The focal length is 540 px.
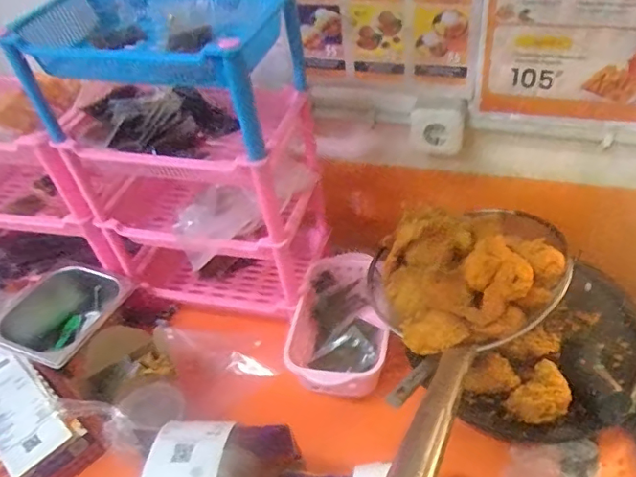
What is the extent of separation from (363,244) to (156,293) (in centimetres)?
38.3

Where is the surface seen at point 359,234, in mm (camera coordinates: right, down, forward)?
(81, -7, 1017)

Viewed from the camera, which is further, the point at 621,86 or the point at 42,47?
the point at 621,86

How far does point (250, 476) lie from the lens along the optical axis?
61.8cm

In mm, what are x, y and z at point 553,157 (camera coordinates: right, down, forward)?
(370, -127, 820)

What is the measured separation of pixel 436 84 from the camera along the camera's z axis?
79.1 centimetres

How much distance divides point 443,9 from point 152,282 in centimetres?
62.8

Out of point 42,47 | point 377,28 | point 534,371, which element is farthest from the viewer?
point 377,28

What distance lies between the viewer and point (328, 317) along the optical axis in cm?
86.2

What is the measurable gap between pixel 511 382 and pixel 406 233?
249 millimetres

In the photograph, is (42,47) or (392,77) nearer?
(42,47)

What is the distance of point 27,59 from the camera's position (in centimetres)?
58.9

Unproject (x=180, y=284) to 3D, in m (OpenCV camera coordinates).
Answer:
(-0.234, 0.081, 0.945)

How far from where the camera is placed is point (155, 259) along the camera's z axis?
3.051 feet

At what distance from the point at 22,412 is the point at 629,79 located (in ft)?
2.98

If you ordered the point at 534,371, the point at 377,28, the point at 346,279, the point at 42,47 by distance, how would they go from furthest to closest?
the point at 346,279 → the point at 377,28 → the point at 534,371 → the point at 42,47

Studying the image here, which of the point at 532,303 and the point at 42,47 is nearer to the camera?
the point at 42,47

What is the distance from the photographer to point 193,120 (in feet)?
2.40

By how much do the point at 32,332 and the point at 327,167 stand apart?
0.52m

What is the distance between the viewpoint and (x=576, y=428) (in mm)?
628

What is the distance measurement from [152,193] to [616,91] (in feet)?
2.29

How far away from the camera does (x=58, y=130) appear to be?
65.4 centimetres

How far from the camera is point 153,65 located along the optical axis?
2.295 feet
